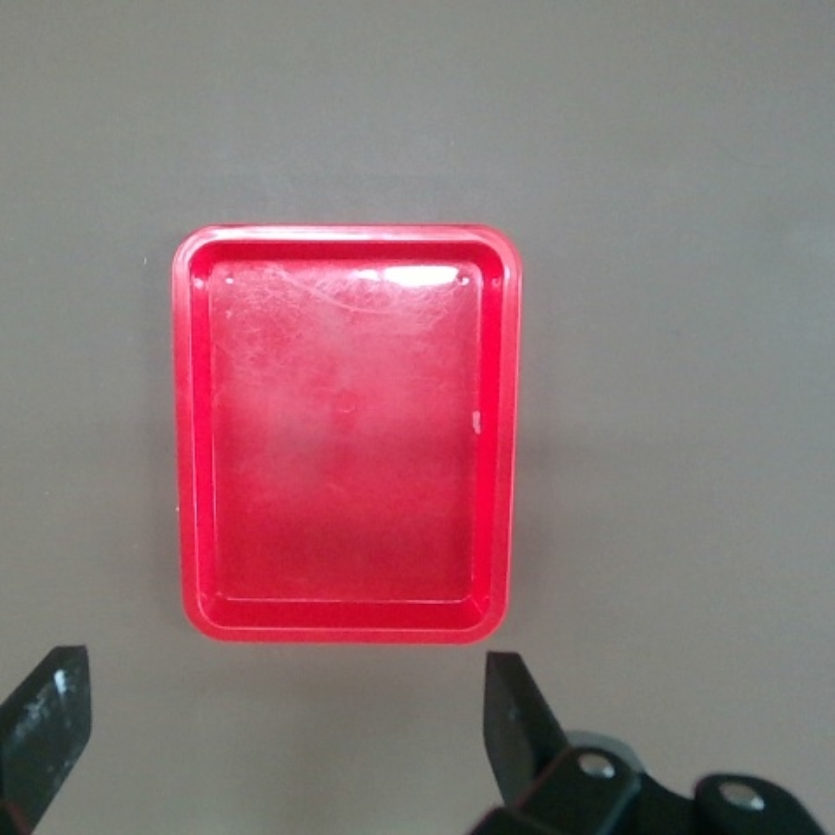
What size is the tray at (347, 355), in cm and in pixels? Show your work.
Real size ≈ 33.1 cm
Edge pixels: (346, 227), (346, 641)
Size in the image = 641 − 227 = 414 px
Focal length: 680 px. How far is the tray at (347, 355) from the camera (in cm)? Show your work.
Distance from the camera = focal length × real size / size in the image = 680 × 33.1 / 414 = 54.4 cm
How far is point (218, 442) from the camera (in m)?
0.560
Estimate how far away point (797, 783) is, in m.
0.596
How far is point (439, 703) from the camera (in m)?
0.592
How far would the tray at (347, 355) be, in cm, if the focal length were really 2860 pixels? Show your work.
Distance from the camera = focal length × real size / size in the image = 2860 × 33.1 / 414 = 228.7 cm
